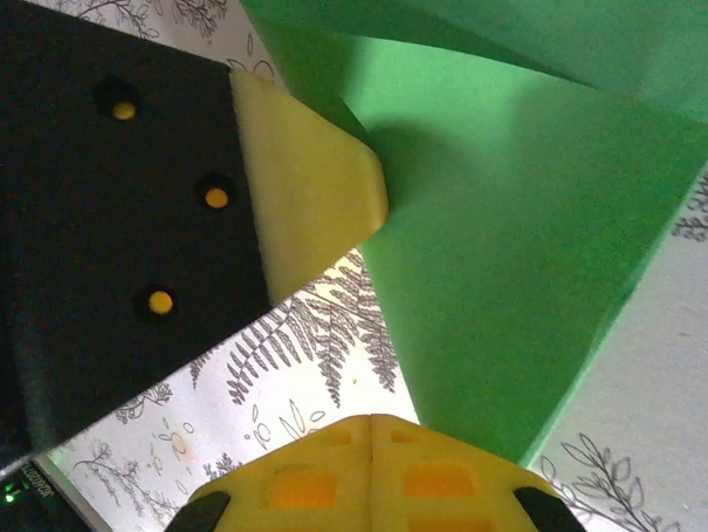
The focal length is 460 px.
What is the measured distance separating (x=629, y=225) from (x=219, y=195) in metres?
0.06

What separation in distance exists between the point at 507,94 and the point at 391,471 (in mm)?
64

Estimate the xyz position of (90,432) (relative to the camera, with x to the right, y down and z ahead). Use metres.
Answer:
(-0.137, 0.086, 0.238)

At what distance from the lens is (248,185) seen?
0.216ft

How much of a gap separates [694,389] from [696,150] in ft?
0.12

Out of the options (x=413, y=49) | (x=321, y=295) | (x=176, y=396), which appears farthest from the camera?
(x=176, y=396)

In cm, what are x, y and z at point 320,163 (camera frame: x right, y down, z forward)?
(-0.6, -1.7, 7.6)

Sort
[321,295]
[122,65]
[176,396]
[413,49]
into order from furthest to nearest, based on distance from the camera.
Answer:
1. [176,396]
2. [321,295]
3. [413,49]
4. [122,65]

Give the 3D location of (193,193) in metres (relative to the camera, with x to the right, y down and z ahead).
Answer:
(-0.022, -0.010, 0.063)

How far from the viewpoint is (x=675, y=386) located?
7.4 cm

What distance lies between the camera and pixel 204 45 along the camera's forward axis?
0.12 meters

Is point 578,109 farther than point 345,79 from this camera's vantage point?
No

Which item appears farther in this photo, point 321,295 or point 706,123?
point 321,295

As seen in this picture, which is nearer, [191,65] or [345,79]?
[191,65]

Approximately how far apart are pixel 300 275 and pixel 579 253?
4.6 cm

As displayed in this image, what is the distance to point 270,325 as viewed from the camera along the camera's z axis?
131 mm

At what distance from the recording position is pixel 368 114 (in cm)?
9.2

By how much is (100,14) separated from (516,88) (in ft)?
0.46

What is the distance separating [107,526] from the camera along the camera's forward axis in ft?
0.85

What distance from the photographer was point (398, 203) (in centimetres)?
9.3

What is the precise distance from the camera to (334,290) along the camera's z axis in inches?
4.48

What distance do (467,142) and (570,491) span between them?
7.1cm

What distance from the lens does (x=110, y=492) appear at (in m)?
0.24
